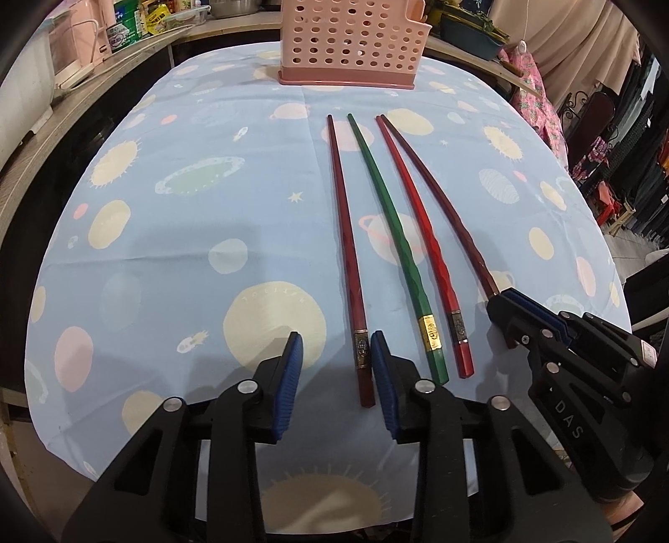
Question: what depth is the maroon chopstick at x=451, y=211 at
Report lengths in centimetres.
Answer: Around 17.7 cm

Question: What is the Euclidean distance between the blue planet-print tablecloth at x=167, y=250 and the maroon chopstick at x=451, y=211 (centimetres)?
Answer: Around 20.2 cm

Question: please estimate depth for the blue planet-print tablecloth at x=167, y=250
Report lengths in centimetres.
Answer: Around 14.0 cm

